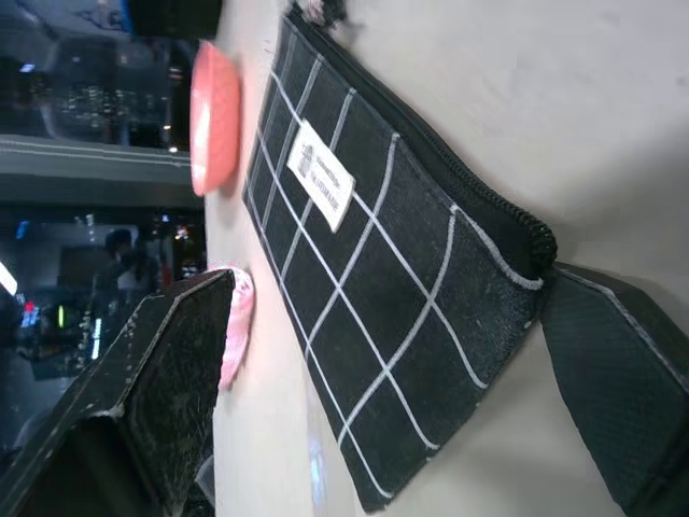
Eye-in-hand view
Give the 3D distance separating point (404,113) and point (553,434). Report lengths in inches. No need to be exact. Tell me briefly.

Between point (404,113) and point (553,434), the distance is 4 in.

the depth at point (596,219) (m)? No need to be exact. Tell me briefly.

The range from the camera to point (596,219) is 0.08 m.

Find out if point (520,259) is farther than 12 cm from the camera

No.

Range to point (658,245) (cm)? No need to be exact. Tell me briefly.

Looking through the camera, point (658,245) is about 7 cm away.

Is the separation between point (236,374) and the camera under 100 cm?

Yes.

